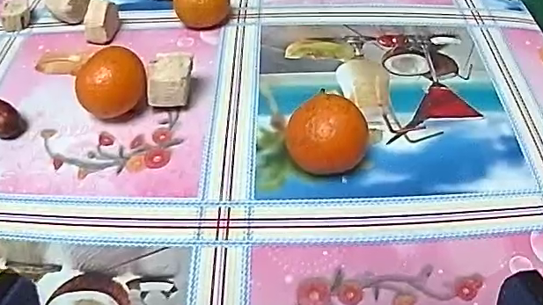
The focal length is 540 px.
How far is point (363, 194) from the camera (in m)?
0.21
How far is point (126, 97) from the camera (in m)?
0.23
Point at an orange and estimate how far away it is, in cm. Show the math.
Pixel: (328, 136)
Edge pixels: (285, 133), (369, 133)
Size in pixels = 369 - 285 = 84 px
Physical size ≈ 3.3 cm
Depth = focal length × physical size / size in pixels = 540 × 3.3 / 84 = 21.2 cm
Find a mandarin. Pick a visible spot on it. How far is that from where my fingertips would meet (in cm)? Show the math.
Where the fingertips would meet: pixel (271, 272), depth ≈ 12.9 cm
Mandarin: pixel (201, 2), depth ≈ 28.7 cm
Forward = object depth - fingertip depth = 28.7 - 12.9 = 15.8 cm
Right of the fingertips ≈ -3.6 cm
Down from the fingertips ≈ -10.2 cm
Total distance = √(forward² + right² + down²) = √(15.8² + (-3.6)² + (-10.2)²) = 19.1 cm
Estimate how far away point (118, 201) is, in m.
0.21
